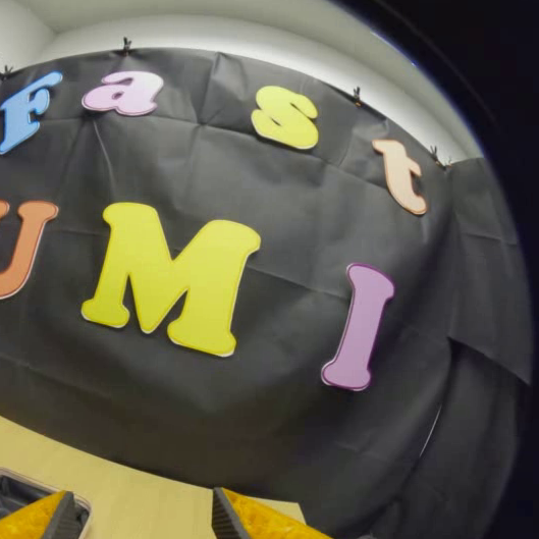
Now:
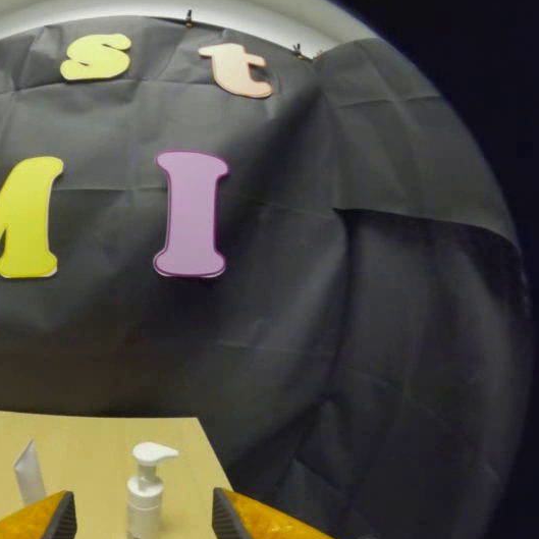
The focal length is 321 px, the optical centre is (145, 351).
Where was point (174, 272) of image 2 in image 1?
[334, 382]
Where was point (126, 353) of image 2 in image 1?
[260, 440]
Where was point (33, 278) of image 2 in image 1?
[205, 353]
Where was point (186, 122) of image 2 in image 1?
[366, 229]
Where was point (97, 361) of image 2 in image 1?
[231, 442]
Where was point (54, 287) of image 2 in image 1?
[223, 369]
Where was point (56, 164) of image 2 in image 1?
[254, 239]
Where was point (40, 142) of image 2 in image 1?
[231, 201]
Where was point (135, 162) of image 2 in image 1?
[323, 261]
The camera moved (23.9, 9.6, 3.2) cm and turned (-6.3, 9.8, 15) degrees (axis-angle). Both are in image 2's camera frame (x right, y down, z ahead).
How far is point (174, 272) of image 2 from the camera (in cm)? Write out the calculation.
In image 1: (334, 382)
Lens distortion: too large to triangulate
Depth: about 67.0 cm
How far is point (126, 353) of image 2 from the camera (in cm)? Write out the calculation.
In image 1: (260, 440)
Lens distortion: too large to triangulate
Depth: about 74.2 cm
